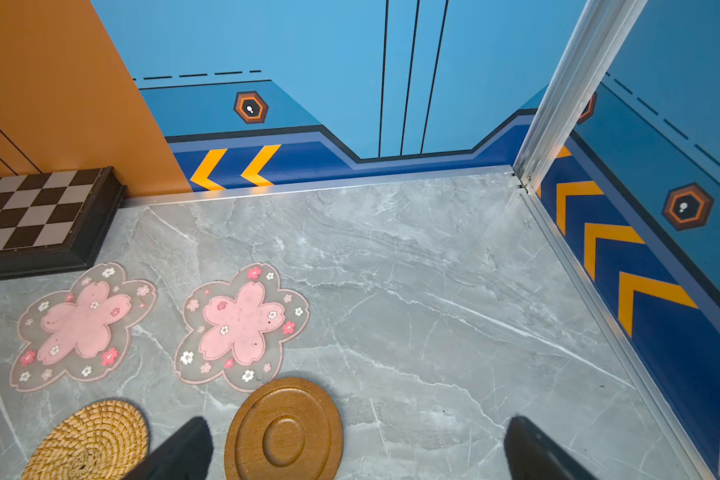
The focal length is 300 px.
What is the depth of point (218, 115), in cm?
42.9
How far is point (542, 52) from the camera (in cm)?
41.5
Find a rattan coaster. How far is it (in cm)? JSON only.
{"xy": [91, 449], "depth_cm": 28.5}
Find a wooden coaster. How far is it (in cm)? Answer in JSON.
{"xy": [285, 434], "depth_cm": 29.2}
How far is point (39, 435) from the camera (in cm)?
29.7
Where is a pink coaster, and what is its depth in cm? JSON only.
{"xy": [73, 326], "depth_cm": 35.8}
